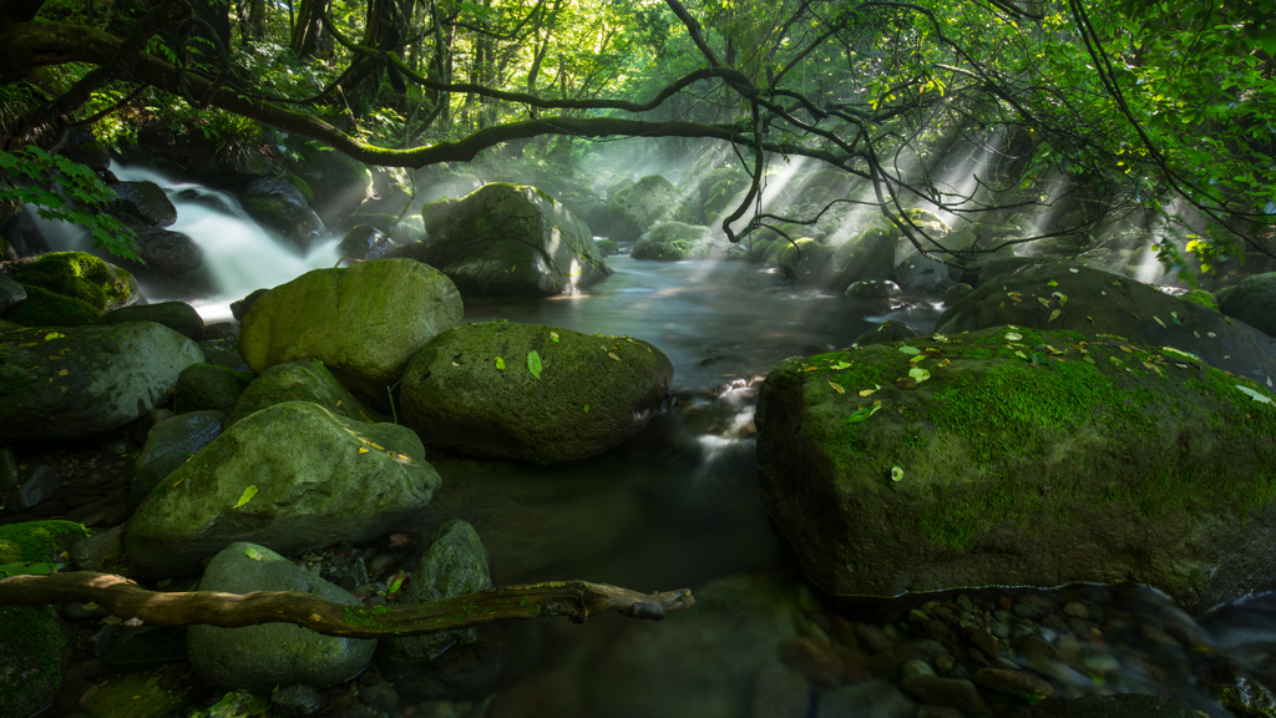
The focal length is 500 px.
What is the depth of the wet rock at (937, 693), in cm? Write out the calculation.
Edges: (901, 683), (981, 699)
Real size: about 39.3 cm
Size in pixels = sqrt((981 - 901)^2 + (699 - 683)^2) = 82 px
Depth = focal length * real size / size in pixels = 500 * 39.3 / 82 = 239.6 cm
